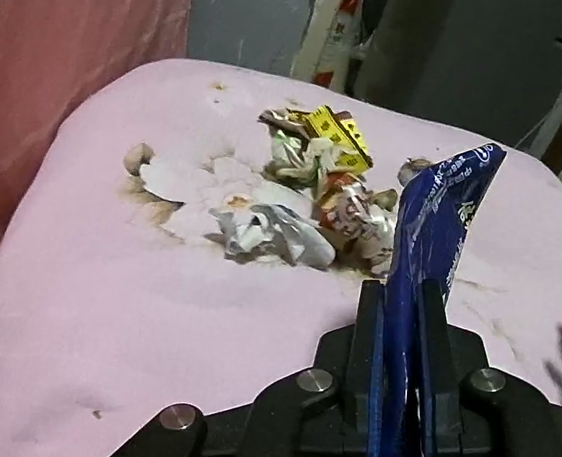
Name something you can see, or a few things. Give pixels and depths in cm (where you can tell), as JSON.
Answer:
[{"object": "grey appliance", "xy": [487, 19], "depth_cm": 100.1}, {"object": "blue snack wrapper", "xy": [436, 229]}, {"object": "pink table", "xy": [119, 308], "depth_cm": 17.7}]

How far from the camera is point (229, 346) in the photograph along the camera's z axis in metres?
0.178

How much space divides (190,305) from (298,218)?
6.6cm

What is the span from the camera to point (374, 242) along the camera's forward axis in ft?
0.696

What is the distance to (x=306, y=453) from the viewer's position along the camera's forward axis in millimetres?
70

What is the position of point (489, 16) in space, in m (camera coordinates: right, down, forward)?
(0.540, -0.573, 0.993)

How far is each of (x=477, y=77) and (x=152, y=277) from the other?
3.917ft

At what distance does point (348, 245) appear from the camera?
0.715ft

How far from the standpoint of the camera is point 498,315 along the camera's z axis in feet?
0.706

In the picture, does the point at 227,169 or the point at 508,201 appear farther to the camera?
the point at 508,201

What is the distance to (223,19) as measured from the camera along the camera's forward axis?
697mm

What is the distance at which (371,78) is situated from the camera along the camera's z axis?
149.0 cm

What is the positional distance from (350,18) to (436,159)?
136.9cm

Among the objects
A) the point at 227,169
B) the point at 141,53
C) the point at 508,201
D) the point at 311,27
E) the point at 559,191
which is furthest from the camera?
the point at 311,27

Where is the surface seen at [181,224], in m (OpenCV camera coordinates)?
(-0.051, -0.001, 0.222)

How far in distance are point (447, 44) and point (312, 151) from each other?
0.985 m

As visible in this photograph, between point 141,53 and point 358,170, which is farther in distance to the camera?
point 141,53

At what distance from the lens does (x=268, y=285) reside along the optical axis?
0.204 metres
